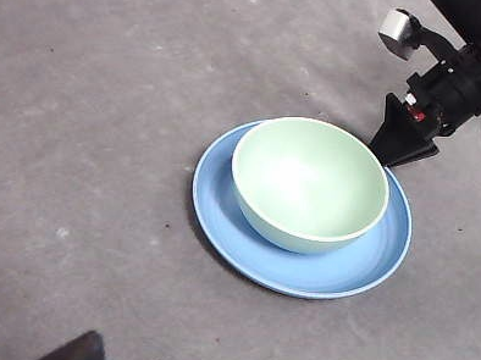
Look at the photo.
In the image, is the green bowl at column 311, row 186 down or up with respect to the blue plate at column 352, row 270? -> up
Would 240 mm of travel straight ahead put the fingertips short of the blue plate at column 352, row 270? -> Yes.
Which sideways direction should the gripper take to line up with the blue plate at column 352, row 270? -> right
